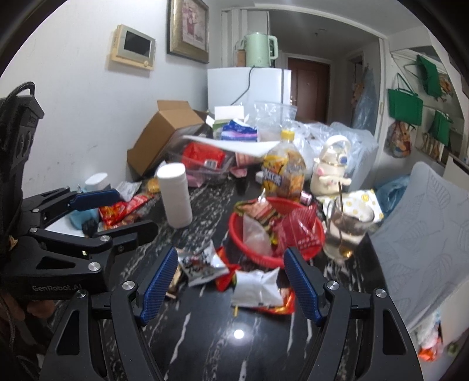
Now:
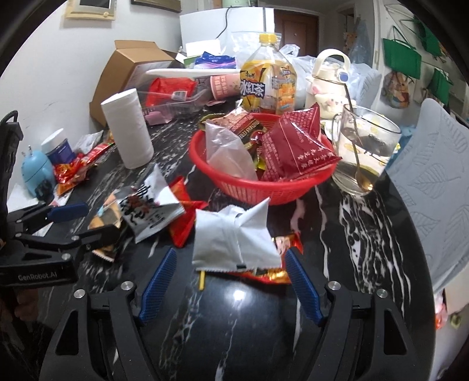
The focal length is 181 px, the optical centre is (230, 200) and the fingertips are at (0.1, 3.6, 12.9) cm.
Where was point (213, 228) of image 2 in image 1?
[248, 283]
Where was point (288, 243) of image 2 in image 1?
[287, 292]
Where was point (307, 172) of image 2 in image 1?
[302, 252]
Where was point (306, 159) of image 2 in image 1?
[302, 243]
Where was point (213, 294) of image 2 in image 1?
[242, 319]
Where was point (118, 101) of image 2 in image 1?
[173, 178]
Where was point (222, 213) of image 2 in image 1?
[251, 274]
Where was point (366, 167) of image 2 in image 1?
[347, 240]
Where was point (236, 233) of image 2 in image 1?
[260, 287]
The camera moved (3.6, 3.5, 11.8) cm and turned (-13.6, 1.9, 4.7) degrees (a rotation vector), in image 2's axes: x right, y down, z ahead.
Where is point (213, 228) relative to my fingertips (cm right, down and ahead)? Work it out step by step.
Match in image 1: (248, 283)
Lens distortion: too large to triangulate
Estimated depth ≈ 13.6 cm
Right of the camera = (x - centre x) × depth / focal length = (213 - 230) × 13.6 / 181 = -1.3 cm
Down from the camera = (y - centre y) × depth / focal length = (228 - 200) × 13.6 / 181 = 2.1 cm
Offset = (right, down, depth) - fingertips = (-1.3, 2.1, 13.6) - (0.1, 3.6, 12.9) = (-1.4, -1.5, 0.7) cm
Would the fingertips close on that exact spot? maybe
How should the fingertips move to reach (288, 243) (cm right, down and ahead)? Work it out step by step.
Match in image 1: (287, 292)
Lens distortion: too large to triangulate
Estimated depth ≈ 14.8 cm
Right of the camera ≈ 5.0 cm
Down from the camera ≈ 3.8 cm
Offset = (right, down, depth) - fingertips = (5.0, 3.8, 14.8) - (0.1, 3.6, 12.9) = (4.9, 0.2, 1.9) cm
Would the fingertips close on that exact spot? no
